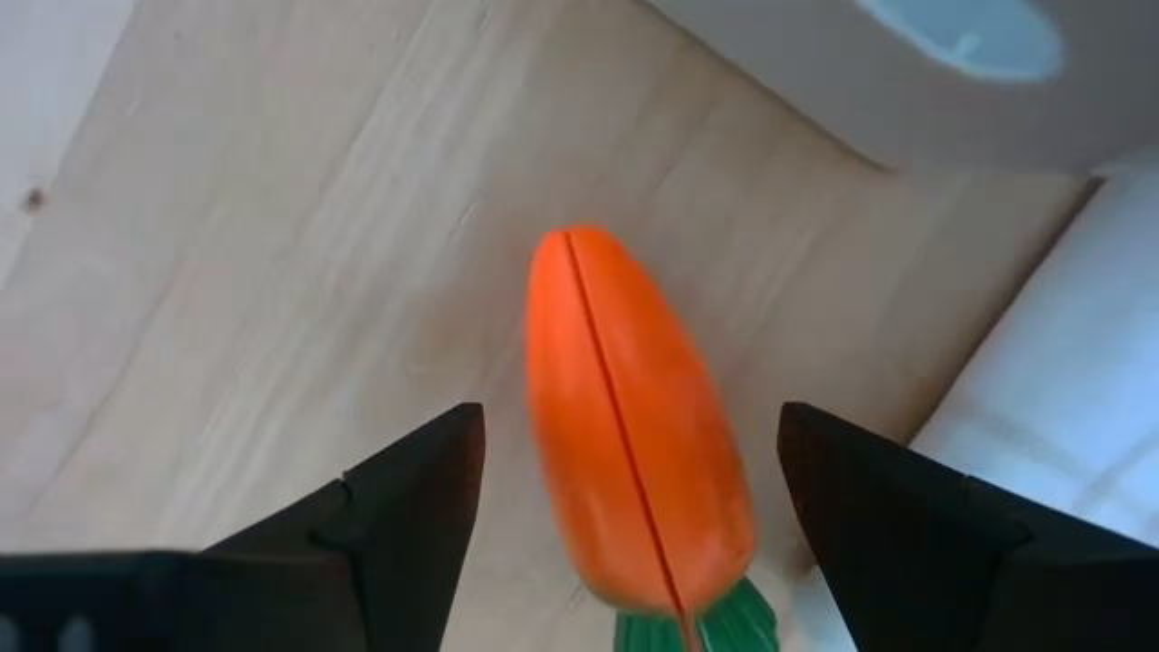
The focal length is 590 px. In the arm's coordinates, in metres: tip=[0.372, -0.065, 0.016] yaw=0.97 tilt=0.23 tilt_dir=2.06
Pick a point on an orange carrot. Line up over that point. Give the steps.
Orange carrot: at (616, 345)
Spot straight below the gripper: (638, 434)
Gap right in the picture ≈ -0.005 m
Gap up in the picture ≈ 0.018 m
Picture right, in the arm's axes = (cos(yaw), sin(yaw)) = (cos(0.97), sin(0.97)) = (0.565, 0.825)
Picture up, in the arm's axes = (-sin(yaw), cos(yaw)) = (-0.825, 0.565)
Move = gap right * picture right + gap up * picture up = -0.005 * (0.565, 0.825) + 0.018 * (-0.825, 0.565) = (-0.018, 0.006) m
Target = tip + move = (0.372, -0.065) + (-0.018, 0.006) = (0.354, -0.059) m
Distance to move = sqrt((-0.018)^2 + 0.006^2) = 0.019 m
Lined up before the move (within 0.02 m)? 0.019 < 0.02, so yes
